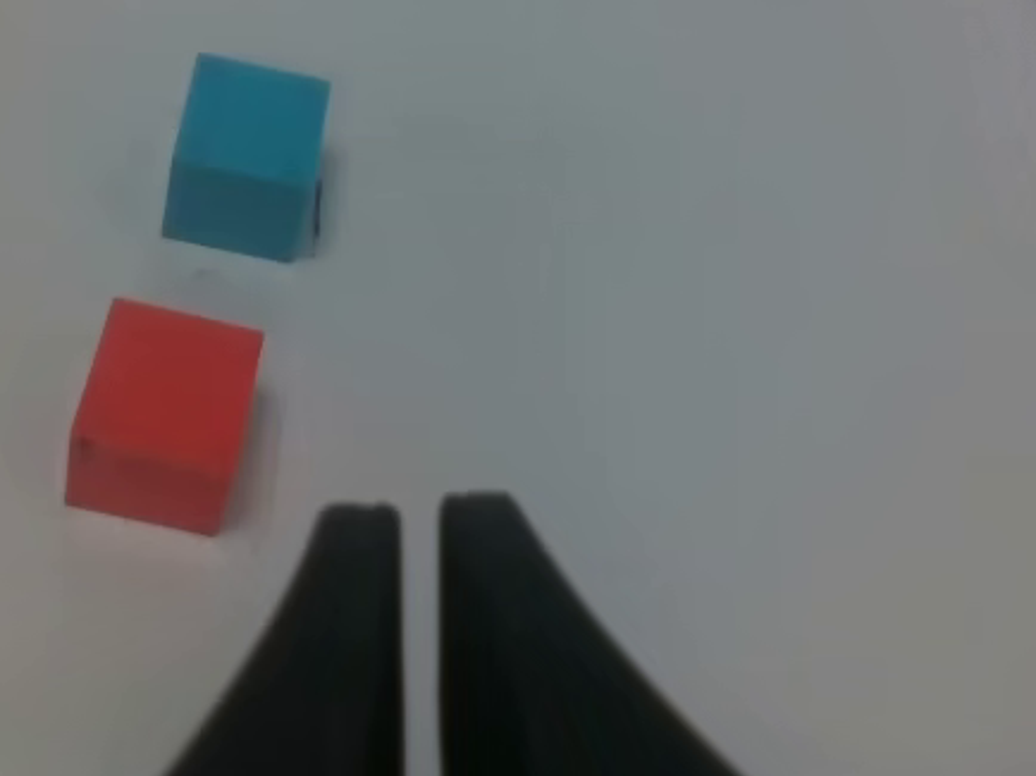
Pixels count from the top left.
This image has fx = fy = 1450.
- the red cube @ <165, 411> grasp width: 4.1 centimetres.
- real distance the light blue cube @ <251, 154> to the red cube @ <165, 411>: 8.7 centimetres.
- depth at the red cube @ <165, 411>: 35.5 centimetres.
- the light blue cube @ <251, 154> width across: 4.1 centimetres.
